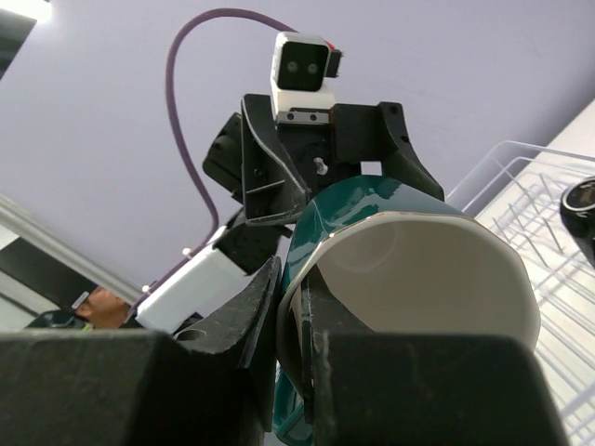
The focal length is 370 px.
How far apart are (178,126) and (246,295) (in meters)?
0.66

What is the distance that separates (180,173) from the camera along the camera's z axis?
719mm

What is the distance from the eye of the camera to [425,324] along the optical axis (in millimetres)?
159

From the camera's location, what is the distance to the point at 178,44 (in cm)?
64.2

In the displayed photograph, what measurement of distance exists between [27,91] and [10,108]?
47 millimetres

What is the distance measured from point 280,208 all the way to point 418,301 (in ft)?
0.37

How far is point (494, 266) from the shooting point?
0.431ft

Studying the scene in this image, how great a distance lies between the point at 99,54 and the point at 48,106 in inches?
5.49

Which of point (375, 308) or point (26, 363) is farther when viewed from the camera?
point (375, 308)

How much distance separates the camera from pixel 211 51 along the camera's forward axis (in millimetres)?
653

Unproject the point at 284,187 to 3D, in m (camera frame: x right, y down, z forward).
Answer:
(-0.013, -0.022, 0.236)

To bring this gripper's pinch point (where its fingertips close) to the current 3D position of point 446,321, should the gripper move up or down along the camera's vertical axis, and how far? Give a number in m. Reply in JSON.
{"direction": "down", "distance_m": 0.024}

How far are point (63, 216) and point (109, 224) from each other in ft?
0.30

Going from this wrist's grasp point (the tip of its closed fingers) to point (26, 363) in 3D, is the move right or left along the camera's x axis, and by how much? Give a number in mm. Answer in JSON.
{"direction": "left", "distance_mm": 19}

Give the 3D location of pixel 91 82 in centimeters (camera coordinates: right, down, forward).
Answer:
(-38.9, -25.3, 65.8)

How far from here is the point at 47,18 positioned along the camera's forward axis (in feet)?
2.05

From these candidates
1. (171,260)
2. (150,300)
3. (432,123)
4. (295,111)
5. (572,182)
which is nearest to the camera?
(295,111)

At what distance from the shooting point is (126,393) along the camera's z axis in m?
0.03

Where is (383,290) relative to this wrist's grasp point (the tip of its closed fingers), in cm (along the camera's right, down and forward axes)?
(4.4, 1.6, 2.9)

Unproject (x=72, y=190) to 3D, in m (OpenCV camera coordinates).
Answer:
(-0.463, -0.061, 0.717)

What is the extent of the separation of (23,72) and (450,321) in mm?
813

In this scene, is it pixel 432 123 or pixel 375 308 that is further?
pixel 432 123

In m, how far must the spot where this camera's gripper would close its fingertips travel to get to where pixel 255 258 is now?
0.27

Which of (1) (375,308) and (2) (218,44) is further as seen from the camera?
(2) (218,44)

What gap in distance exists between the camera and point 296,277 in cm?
11.4

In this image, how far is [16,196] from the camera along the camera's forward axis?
0.71 m

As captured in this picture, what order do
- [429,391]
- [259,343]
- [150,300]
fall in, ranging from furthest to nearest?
[150,300] > [259,343] > [429,391]
